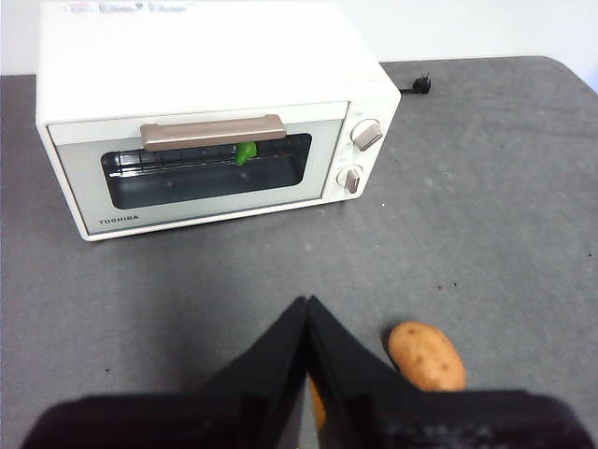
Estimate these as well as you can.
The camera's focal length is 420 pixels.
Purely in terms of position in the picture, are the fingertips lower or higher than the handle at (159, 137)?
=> Lower.
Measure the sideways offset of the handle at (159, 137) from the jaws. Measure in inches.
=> Left: 5.3 in.
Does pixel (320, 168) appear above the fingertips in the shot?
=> Yes.
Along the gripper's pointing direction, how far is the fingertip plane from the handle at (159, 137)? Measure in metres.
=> 0.281 m.
